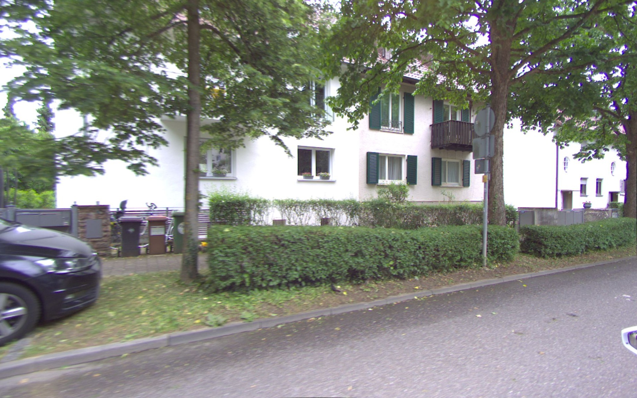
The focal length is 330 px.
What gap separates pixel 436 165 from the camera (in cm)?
1652

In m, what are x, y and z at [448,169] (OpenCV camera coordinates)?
(6.75, -1.60, 17.36)

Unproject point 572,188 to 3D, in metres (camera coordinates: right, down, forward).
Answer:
(18.14, -0.86, 23.55)

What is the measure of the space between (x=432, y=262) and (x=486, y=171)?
2.27 metres

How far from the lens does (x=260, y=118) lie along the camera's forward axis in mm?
4303

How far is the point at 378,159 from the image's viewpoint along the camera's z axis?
15318 millimetres

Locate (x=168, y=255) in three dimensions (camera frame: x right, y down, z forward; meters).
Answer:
(-3.52, 1.21, 7.54)

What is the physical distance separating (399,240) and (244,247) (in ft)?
9.21

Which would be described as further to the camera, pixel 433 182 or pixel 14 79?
pixel 433 182

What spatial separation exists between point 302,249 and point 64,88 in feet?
11.6

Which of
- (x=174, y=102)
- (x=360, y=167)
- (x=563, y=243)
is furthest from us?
(x=360, y=167)

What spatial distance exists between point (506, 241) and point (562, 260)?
208 cm

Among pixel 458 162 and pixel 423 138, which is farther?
pixel 458 162

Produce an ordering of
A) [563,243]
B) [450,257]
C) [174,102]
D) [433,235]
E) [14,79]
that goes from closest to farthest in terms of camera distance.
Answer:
[14,79]
[174,102]
[433,235]
[450,257]
[563,243]

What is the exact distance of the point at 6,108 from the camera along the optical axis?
3120 cm

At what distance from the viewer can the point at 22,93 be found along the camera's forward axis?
10.4 feet

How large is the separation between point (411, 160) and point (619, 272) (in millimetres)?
9378

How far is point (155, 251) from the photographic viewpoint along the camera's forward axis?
8.01m

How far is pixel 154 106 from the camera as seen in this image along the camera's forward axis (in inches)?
161

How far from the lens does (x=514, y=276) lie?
264 inches

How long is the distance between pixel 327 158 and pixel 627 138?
11332mm

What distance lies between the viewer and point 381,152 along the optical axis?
15.1 m

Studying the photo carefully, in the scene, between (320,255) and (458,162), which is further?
(458,162)
